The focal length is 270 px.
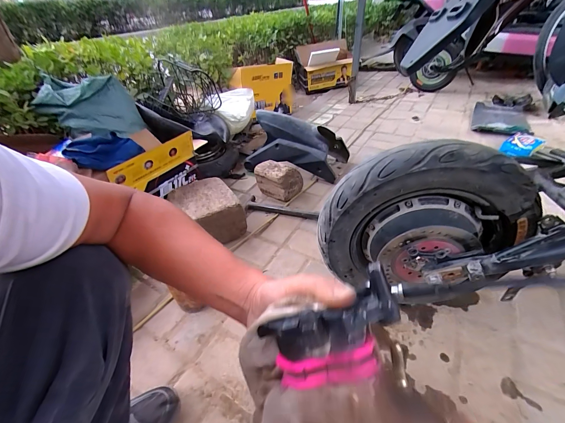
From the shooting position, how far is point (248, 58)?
2201mm

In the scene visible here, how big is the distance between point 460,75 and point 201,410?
2448 mm

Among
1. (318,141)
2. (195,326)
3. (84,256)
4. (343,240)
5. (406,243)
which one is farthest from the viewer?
(318,141)

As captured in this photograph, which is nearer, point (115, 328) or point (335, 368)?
point (335, 368)

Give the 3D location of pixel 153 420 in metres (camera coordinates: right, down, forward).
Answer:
(-0.233, 0.380, 0.489)

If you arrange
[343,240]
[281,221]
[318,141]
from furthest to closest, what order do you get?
[318,141]
[281,221]
[343,240]

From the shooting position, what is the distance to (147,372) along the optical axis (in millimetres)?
593

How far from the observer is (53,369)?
0.249m

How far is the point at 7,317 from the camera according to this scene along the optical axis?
235mm

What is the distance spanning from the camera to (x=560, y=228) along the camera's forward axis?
15.50 inches

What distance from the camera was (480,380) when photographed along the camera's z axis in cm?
54.3

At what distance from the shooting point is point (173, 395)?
52.9cm

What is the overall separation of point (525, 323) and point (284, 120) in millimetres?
985

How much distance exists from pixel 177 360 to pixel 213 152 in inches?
34.57

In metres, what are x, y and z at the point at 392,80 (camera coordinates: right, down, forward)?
(0.862, -1.020, 2.105)

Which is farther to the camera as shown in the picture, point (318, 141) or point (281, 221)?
point (318, 141)

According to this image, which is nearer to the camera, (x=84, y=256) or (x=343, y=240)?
(x=84, y=256)

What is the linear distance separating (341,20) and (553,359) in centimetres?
246.8

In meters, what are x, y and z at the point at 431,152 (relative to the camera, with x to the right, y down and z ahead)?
(0.238, -0.094, 0.431)

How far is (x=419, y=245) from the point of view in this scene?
0.477 m

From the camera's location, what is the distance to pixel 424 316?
653 mm

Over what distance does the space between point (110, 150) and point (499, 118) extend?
187.2 cm

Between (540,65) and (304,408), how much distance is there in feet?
6.869
